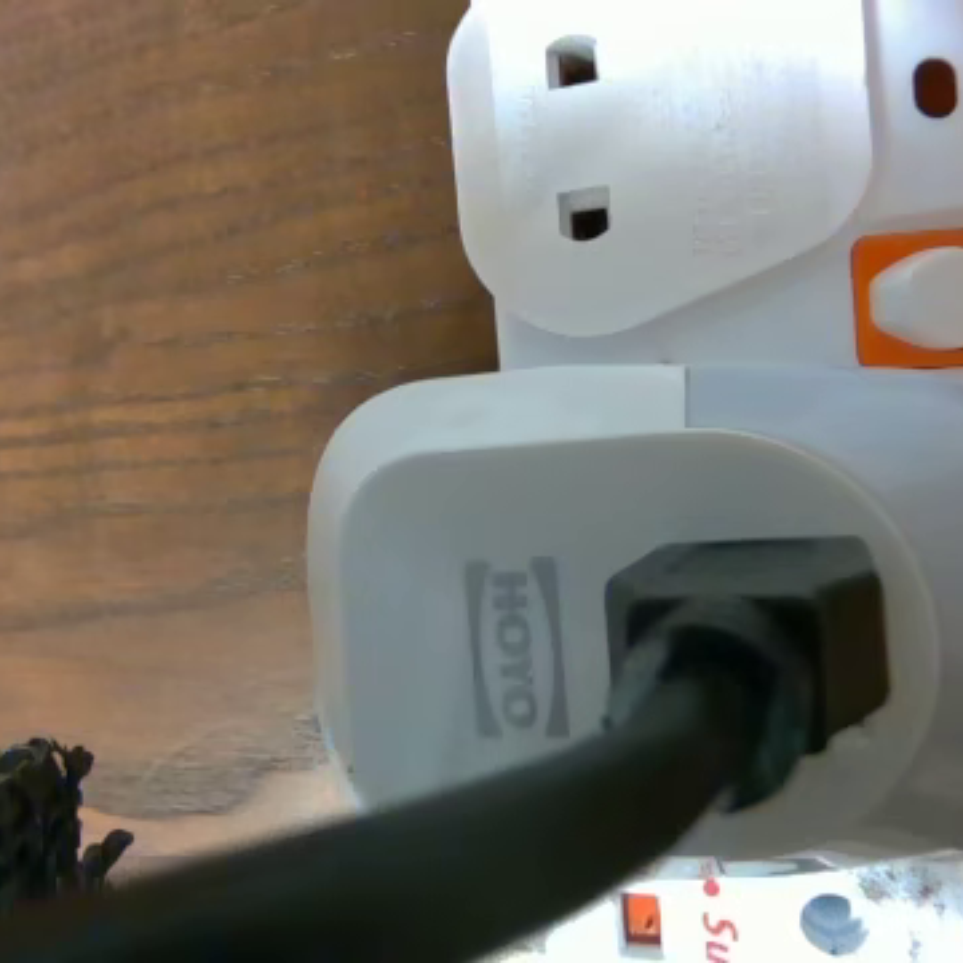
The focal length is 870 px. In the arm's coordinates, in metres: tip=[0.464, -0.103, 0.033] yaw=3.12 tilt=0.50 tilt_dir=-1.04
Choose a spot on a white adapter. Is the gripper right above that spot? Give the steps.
White adapter: at (512, 480)
Spot straight below the gripper: (554, 693)
Offset right in the image ≈ 0.007 m (as if seen from straight overhead; perspective puts the point's pixel left of the landing spot)
Offset up in the image ≈ 0.034 m
Image right, in the arm's axes = (cos(yaw), sin(yaw)) = (cos(3.12), sin(3.12)) = (-1.000, 0.022)
Image up, in the arm's axes = (-sin(yaw), cos(yaw)) = (-0.022, -1.000)
Move = offset right × image right + offset up × image up = 0.007 × (-1.000, 0.022) + 0.034 × (-0.022, -1.000) = (-0.008, -0.034) m
Target = tip + move = (0.464, -0.103) + (-0.008, -0.034) = (0.456, -0.137) m
Distance to move = √((-0.008)² + (-0.034)²) = 0.035 m
Lined up (within 0.02 m)? 0.035 ≥ 0.02, so no
